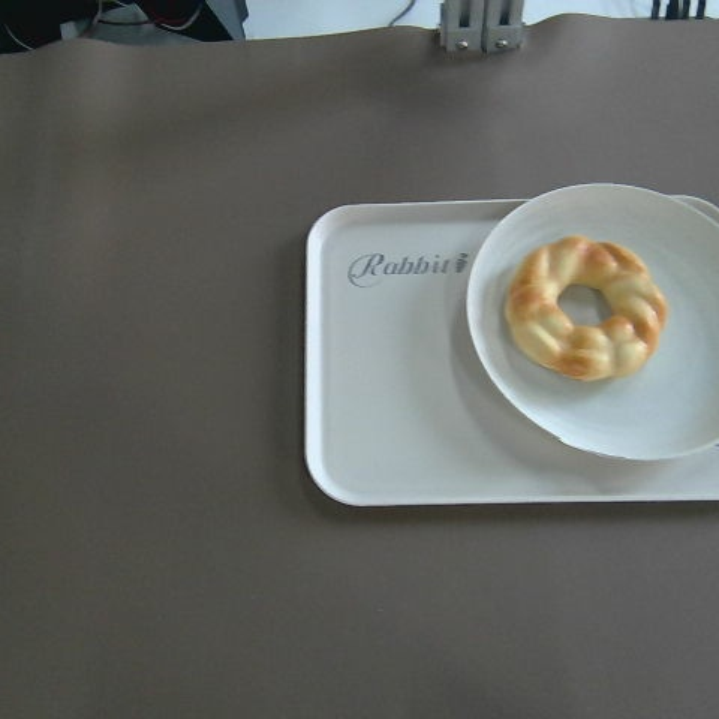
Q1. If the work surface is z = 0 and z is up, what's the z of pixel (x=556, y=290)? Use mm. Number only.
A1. 17

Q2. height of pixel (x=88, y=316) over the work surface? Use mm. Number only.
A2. 0

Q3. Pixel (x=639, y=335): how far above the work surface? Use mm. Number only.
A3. 20

